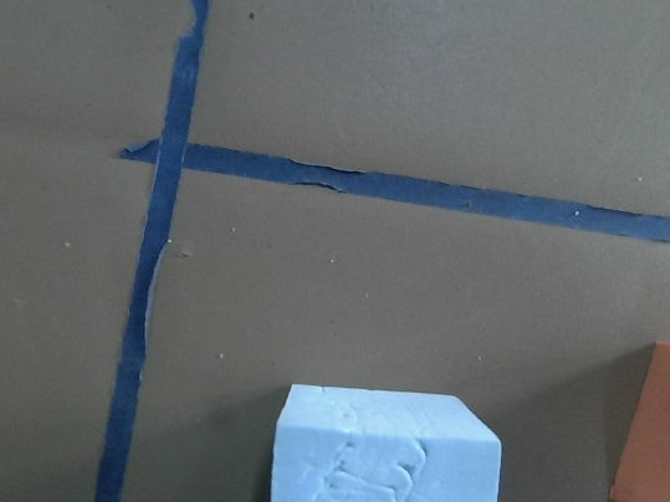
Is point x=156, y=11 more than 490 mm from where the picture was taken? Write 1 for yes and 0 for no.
0
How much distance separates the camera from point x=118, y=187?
Close to 214 mm.
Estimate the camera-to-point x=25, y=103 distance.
215 mm.
